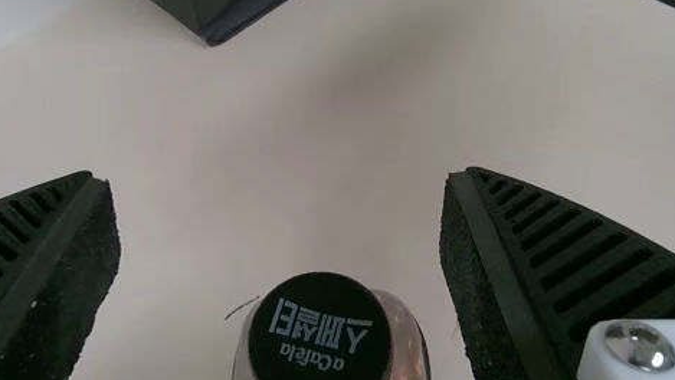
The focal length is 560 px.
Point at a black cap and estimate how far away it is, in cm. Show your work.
Location: (321, 349)
Edge pixels: (249, 352), (392, 352)
Size in the image = 392 − 249 = 143 px
Real size ≈ 3.7 cm
Distance from the camera = focal length × real size / size in the image = 560 × 3.7 / 143 = 14.5 cm
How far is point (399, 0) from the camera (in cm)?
46.8
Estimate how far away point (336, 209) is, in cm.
35.6
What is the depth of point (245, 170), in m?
0.38
